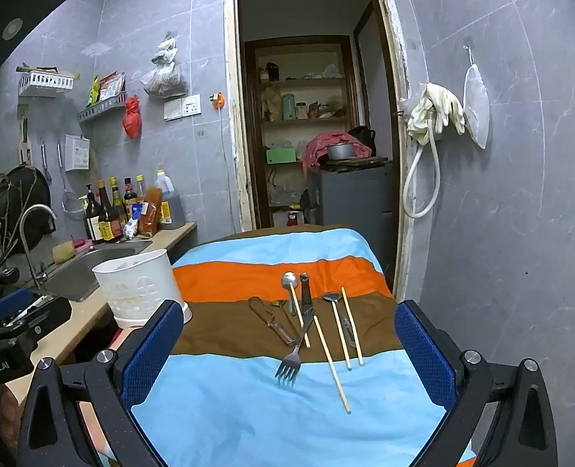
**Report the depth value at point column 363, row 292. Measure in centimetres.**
It's about 46.4 cm away.

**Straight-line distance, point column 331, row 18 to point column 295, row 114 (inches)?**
It's about 41.2 in.

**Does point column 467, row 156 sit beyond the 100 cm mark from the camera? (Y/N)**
N

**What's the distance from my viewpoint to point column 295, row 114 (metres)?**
Looks like 2.076 m.

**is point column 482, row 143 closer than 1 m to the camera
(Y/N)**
Y

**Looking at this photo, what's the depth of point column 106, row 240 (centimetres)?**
85.5 cm from the camera.

